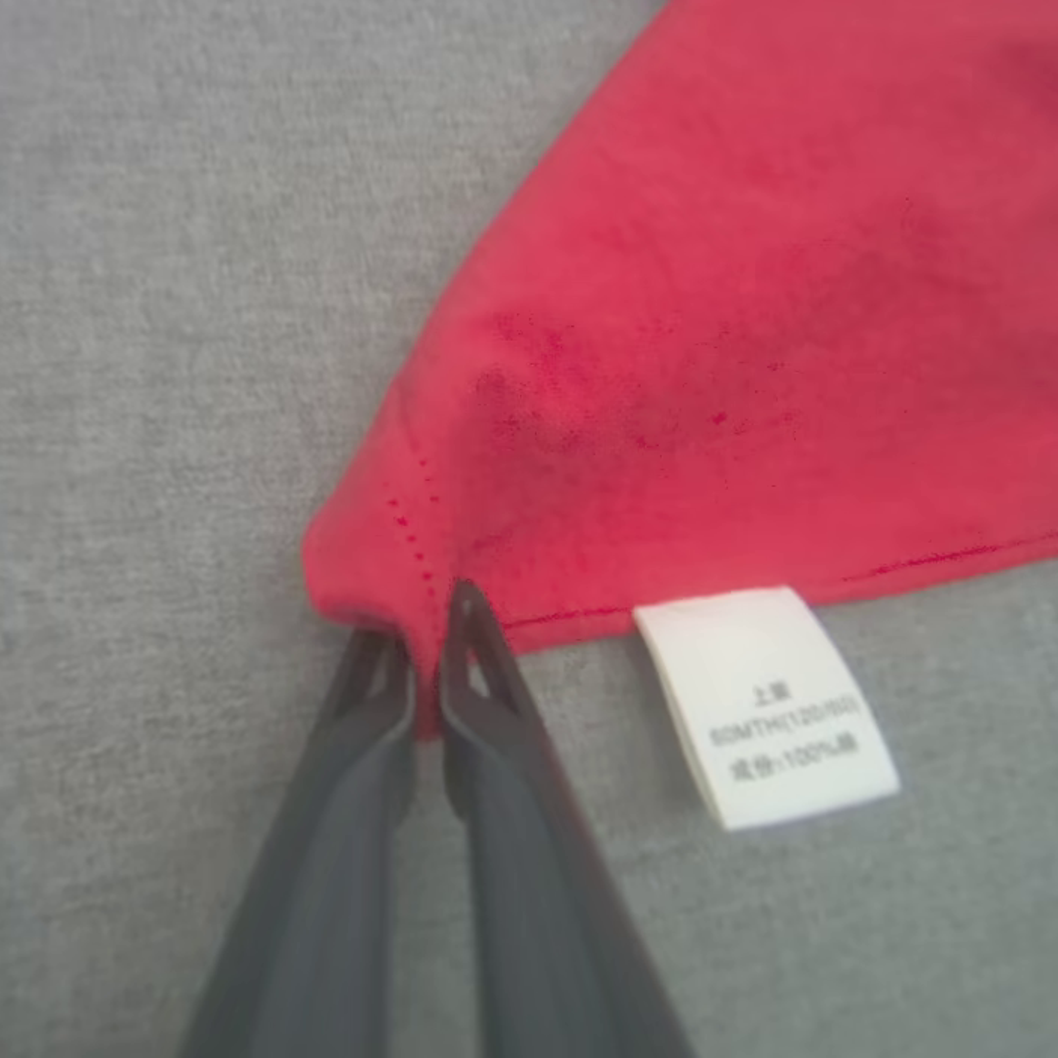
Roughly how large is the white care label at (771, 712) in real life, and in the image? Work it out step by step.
Physical size ≈ 3.1 cm
Endpoints: (727, 594), (810, 814)
Size in pixels = sqrt((810 - 727)^2 + (814 - 594)^2) = 235 px
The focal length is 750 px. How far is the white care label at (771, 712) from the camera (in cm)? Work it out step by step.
Depth = focal length * physical size / size in pixels = 750 * 3.1 / 235 = 9.9 cm
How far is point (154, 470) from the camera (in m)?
0.103
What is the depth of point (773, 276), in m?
0.113
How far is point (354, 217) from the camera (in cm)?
12.3
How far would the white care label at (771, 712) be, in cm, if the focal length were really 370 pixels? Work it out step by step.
Depth = focal length * physical size / size in pixels = 370 * 3.1 / 235 = 4.9 cm
